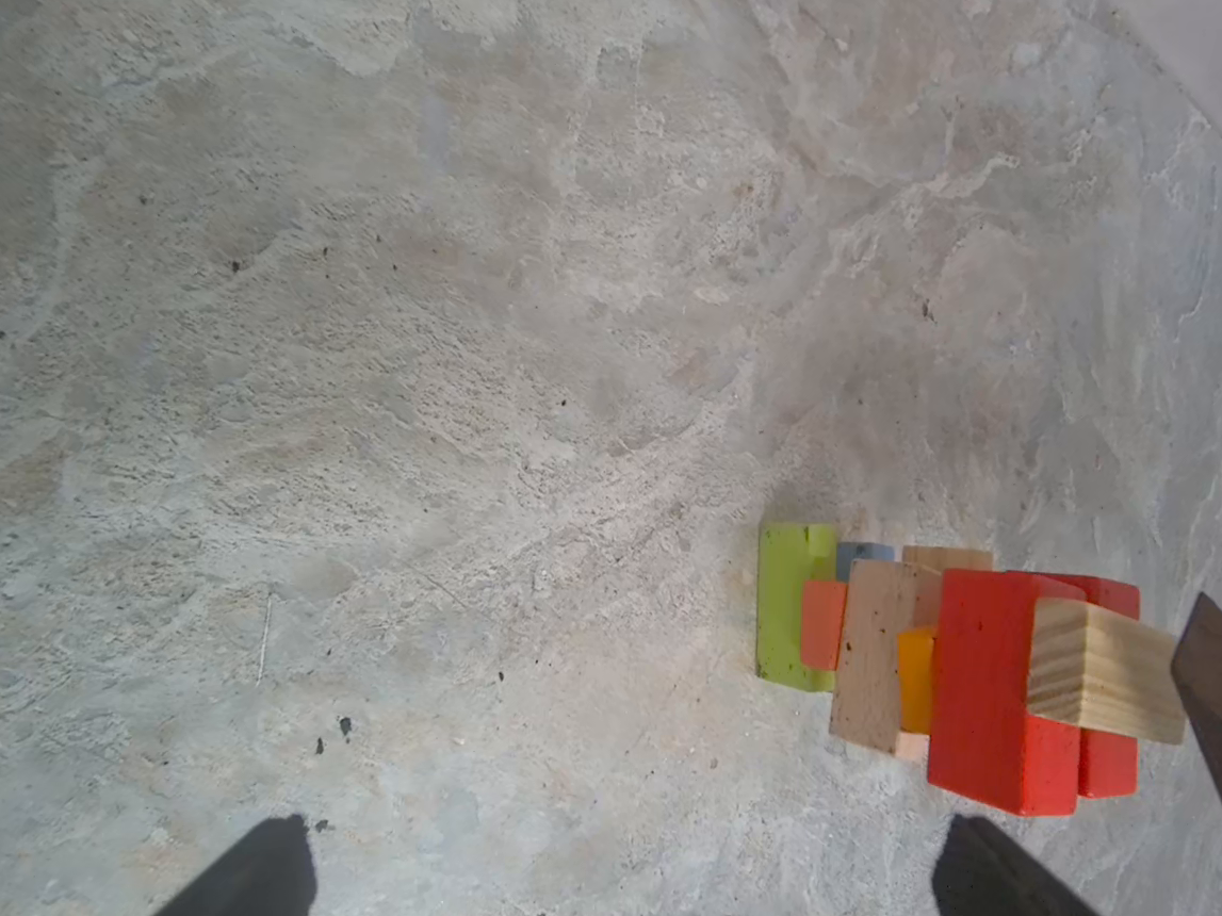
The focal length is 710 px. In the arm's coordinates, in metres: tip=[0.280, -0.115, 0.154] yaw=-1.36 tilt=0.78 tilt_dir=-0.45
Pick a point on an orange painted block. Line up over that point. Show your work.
Orange painted block: at (820, 591)
Spot straight below the gripper: (363, 679)
Gap right in the picture ≈ 0.154 m
Gap up in the picture ≈ 0.020 m
Picture right, in the arm's axes = (cos(yaw), sin(yaw)) = (cos(-1.36), sin(-1.36)) = (0.209, -0.978)
Picture up, in the arm's axes = (-sin(yaw), cos(yaw)) = (0.978, 0.209)
Move = gap right · picture right + gap up · picture up = 0.154 · (0.209, -0.978) + 0.020 · (0.978, 0.209) = (0.052, -0.146) m
New position = tip + move = (0.280, -0.115) + (0.052, -0.146) = (0.332, -0.261) m
Length of the move = √(0.052² + (-0.146)²) = 0.155 m
Already lined up (within 0.02 m)? 0.155 ≥ 0.02, so no
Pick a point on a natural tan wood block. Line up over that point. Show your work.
Natural tan wood block: at (1097, 657)
Spot straight below the gripper: (363, 679)
Gap right in the picture ≈ 0.153 m
Gap up in the picture ≈ 0.010 m
Picture right, in the arm's axes = (cos(yaw), sin(yaw)) = (cos(-1.36), sin(-1.36)) = (0.209, -0.978)
Picture up, in the arm's axes = (-sin(yaw), cos(yaw)) = (0.978, 0.209)
Move = gap right · picture right + gap up · picture up = 0.153 · (0.209, -0.978) + 0.010 · (0.978, 0.209) = (0.042, -0.148) m
New position = tip + move = (0.280, -0.115) + (0.042, -0.148) = (0.322, -0.263) m
Length of the move = √(0.042² + (-0.148)²) = 0.154 m
Already lined up (within 0.02 m)? 0.154 ≥ 0.02, so no
